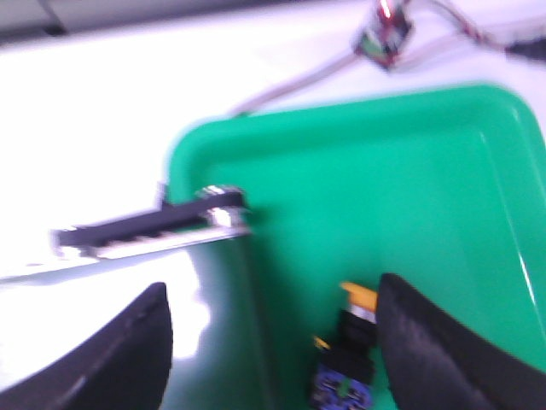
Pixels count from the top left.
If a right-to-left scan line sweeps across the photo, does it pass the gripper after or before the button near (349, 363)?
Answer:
after
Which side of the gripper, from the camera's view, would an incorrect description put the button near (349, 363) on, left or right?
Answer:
left
